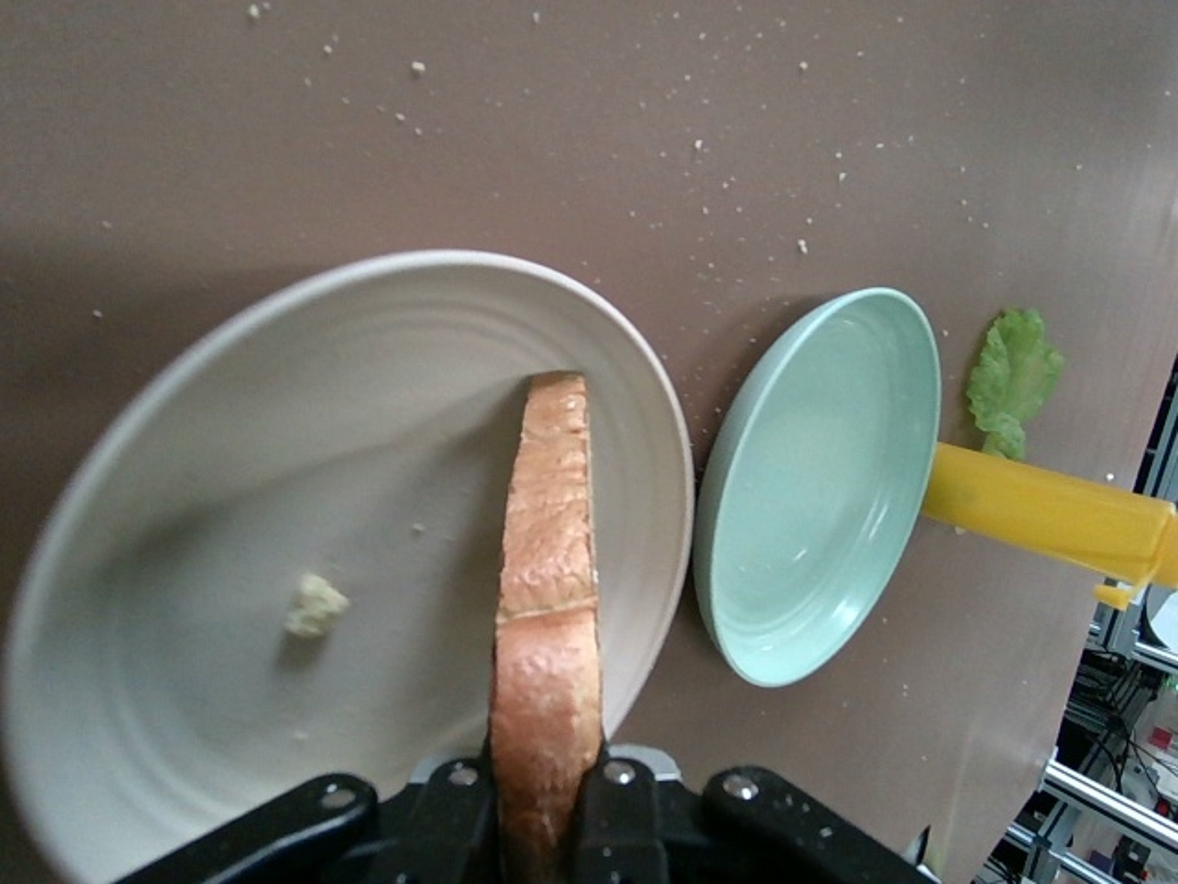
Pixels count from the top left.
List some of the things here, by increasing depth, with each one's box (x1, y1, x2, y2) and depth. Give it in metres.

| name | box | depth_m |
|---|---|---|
| white plate | [4, 252, 694, 880] | 0.185 |
| white bread crumb | [285, 573, 350, 639] | 0.195 |
| yellow bottle | [922, 444, 1178, 608] | 0.366 |
| light green bowl | [694, 289, 941, 687] | 0.374 |
| green lettuce leaf | [966, 309, 1064, 460] | 0.518 |

